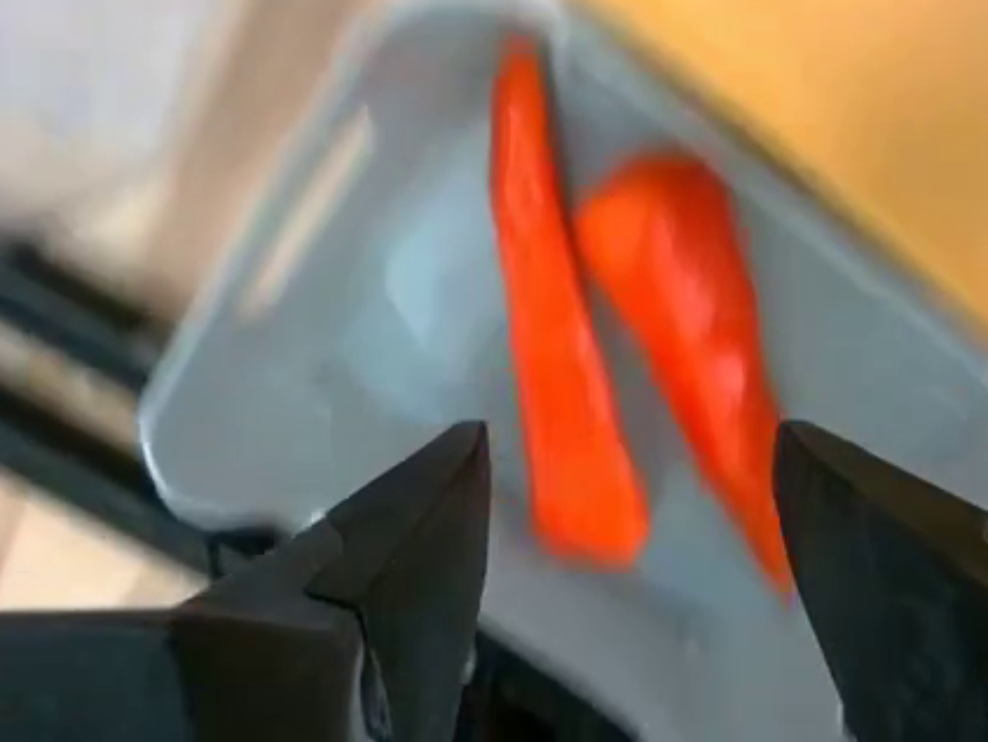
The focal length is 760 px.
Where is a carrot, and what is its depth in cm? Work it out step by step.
Pixel: (588, 488)
Opposite edges: (493, 106), (602, 564)
Apparent size = √((602 - 493)² + (564 - 106)²) = 471 px
Physical size ≈ 13.7 cm
Distance from the camera = focal length × physical size / apparent size = 760 × 13.7 / 471 = 22.1 cm
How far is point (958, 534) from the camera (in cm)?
7.1
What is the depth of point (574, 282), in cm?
20.6
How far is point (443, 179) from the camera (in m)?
0.223
